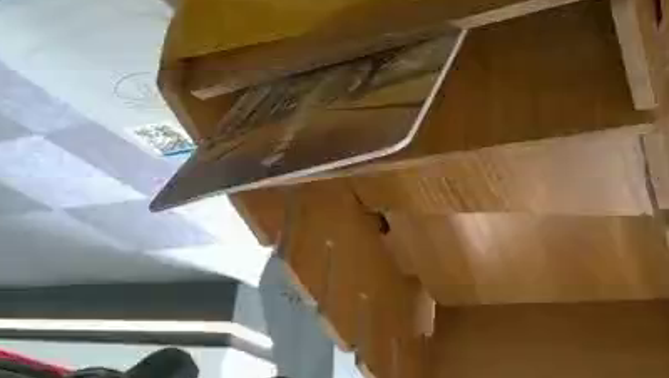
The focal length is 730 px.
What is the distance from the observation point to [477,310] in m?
0.27

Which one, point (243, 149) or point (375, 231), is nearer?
point (243, 149)

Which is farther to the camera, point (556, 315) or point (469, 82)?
point (556, 315)

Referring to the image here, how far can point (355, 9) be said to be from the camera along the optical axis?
15.3 centimetres

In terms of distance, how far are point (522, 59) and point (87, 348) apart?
3529 millimetres

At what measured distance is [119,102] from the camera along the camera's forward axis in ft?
0.86

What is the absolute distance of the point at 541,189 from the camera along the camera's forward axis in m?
0.20

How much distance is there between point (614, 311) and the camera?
24.8 cm

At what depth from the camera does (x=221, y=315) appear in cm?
356.7

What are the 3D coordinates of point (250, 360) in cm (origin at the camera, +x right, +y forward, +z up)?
(-42.8, 356.0, -86.0)

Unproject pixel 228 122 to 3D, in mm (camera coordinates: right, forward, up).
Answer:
(-23, 157, 14)

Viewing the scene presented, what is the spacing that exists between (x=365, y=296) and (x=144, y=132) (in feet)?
0.37

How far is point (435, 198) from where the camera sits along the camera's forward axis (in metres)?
0.23

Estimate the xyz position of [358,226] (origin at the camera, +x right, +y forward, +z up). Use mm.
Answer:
(8, 245, -13)

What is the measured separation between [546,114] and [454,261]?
0.370 ft

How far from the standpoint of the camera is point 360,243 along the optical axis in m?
0.25

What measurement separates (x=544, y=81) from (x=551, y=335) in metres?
0.13

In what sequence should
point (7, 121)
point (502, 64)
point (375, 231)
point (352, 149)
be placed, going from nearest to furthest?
1. point (352, 149)
2. point (502, 64)
3. point (375, 231)
4. point (7, 121)

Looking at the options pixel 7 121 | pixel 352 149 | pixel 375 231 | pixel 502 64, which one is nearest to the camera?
pixel 352 149

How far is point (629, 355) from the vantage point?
23.9 centimetres

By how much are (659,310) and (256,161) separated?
16.8 cm

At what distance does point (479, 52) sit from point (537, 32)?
1.3 cm
